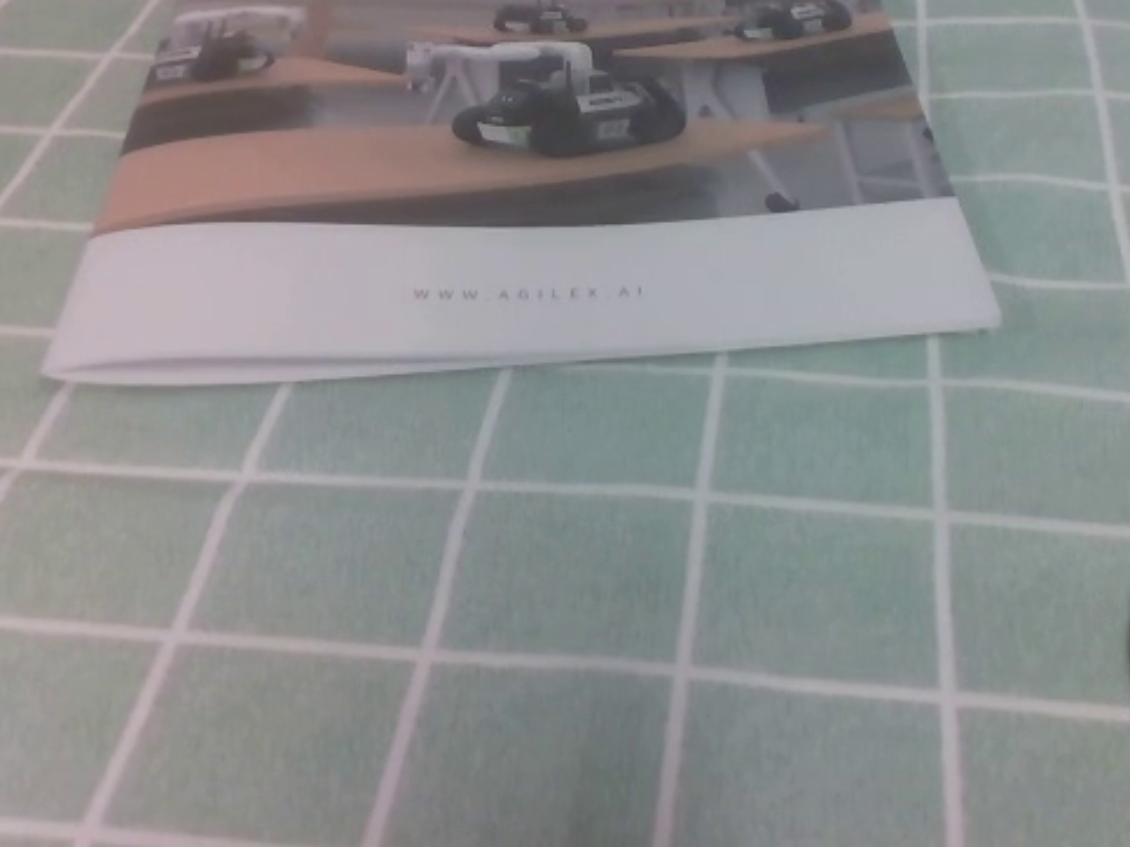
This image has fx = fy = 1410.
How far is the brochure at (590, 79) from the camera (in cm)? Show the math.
Actual size ≈ 21.2 cm
Edge pixels: (138, 109), (902, 59)
Apparent size = sqrt((902 - 138)^2 + (109 - 59)^2) = 766 px
Distance from the camera = focal length * actual size / apparent size = 1410 * 21.2 / 766 = 39.0 cm
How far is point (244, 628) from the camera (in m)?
0.266
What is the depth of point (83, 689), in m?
0.257
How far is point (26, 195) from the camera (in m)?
0.368
